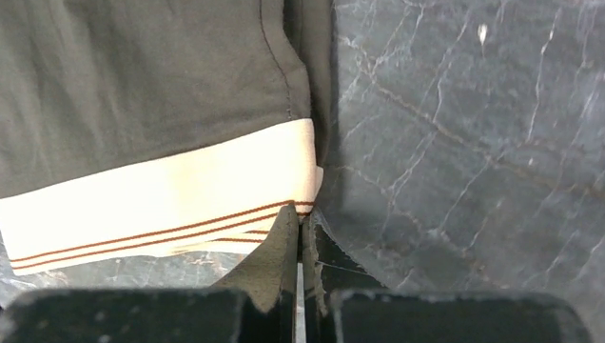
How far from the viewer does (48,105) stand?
18.6 cm

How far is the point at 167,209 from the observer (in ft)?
0.57

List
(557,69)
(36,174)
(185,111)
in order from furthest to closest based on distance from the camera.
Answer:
(36,174) > (185,111) > (557,69)

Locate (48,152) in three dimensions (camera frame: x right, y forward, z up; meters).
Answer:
(-0.116, 0.188, 0.008)

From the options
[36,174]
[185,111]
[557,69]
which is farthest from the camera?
[36,174]

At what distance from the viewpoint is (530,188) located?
133 millimetres

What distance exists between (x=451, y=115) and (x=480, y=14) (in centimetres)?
3.4

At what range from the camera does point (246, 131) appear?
0.16m

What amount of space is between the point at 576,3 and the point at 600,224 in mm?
70

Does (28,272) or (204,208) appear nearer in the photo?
(204,208)

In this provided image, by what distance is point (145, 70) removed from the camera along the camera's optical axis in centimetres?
17.3

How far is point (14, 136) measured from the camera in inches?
7.59

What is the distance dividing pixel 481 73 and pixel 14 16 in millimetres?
205

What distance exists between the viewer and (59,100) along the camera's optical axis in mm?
185

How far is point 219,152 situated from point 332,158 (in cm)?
4.7

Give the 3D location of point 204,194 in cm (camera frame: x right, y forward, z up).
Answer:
(-4.0, 17.0, -1.0)

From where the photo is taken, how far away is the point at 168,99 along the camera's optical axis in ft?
0.56

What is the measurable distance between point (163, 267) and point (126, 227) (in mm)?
24

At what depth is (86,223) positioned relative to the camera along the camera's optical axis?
0.18 m

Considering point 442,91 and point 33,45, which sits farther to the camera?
point 33,45

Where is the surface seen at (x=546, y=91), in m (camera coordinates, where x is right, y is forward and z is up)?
(0.078, 0.130, 0.025)

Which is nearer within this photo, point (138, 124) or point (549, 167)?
point (549, 167)

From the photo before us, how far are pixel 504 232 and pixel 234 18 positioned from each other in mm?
124
